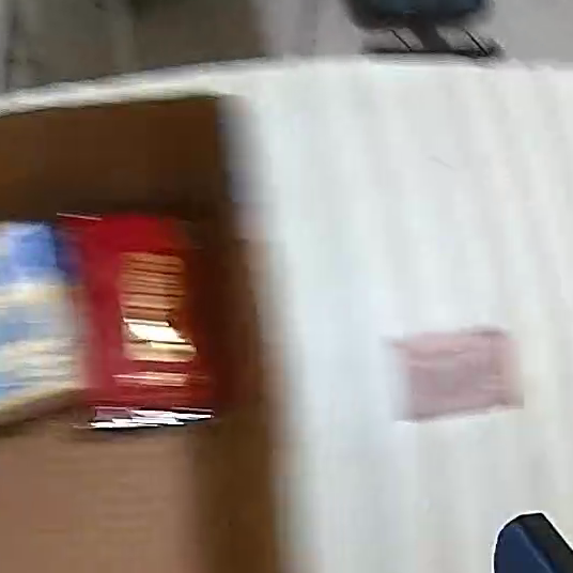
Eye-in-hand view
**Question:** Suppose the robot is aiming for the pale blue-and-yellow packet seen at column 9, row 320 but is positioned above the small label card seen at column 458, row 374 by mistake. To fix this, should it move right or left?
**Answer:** left

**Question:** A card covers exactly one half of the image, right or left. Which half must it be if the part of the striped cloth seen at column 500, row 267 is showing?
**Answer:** left

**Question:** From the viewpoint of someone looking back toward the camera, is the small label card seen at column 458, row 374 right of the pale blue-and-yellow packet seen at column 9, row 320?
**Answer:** no

